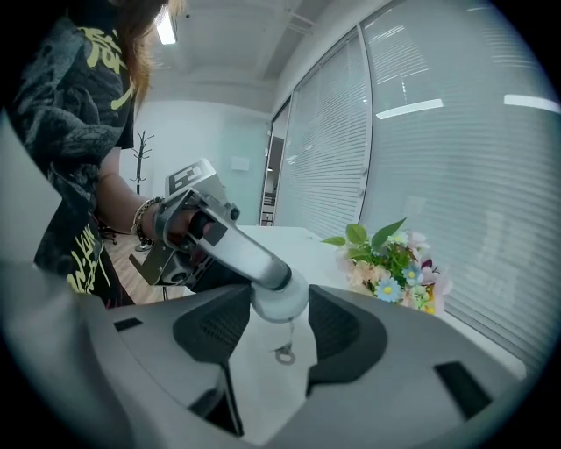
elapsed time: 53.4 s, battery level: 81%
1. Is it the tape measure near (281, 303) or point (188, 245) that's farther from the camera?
Point (188, 245) is the more distant one.
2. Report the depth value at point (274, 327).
Roughly 19.2 cm from the viewpoint.
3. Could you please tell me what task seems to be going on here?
A person appears to be using hand-held grippers to handle a small item over a white table.
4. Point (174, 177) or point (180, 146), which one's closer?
Point (174, 177) is closer.
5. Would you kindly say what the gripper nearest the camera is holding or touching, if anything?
It seems to be holding or touching a rounded whitish object between its dark fingers.
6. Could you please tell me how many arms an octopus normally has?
Eight arms
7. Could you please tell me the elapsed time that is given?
53.4 s
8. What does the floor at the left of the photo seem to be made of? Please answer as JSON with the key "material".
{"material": "wood or wood-look flooring"}
